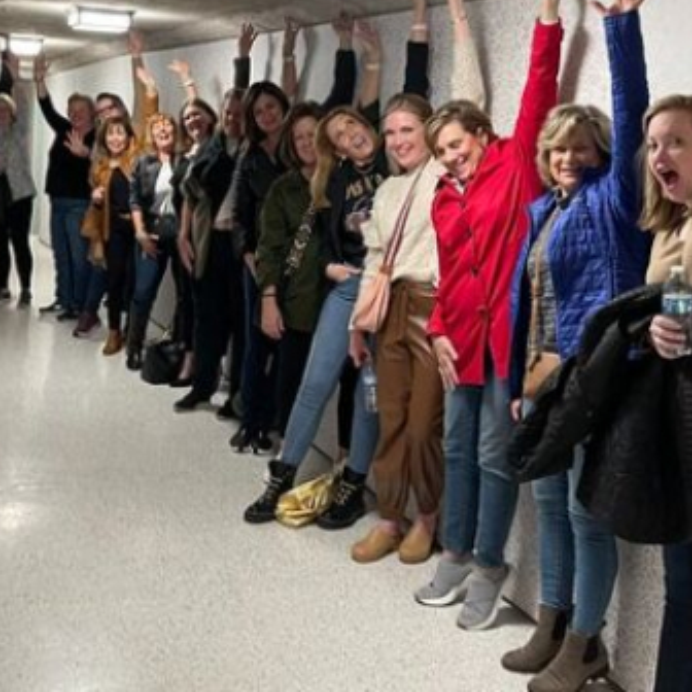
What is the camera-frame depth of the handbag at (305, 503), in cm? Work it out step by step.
Opposite edges: (275, 513), (333, 488)
True size parallel to the image plane ≈ 23.0 cm
Apparent size = √((333 - 275)² + (513 - 488)²) = 63 px
Focal length ≈ 1030 px
Distance from the camera = focal length × true size / apparent size = 1030 × 23.0 / 63 = 376.0 cm
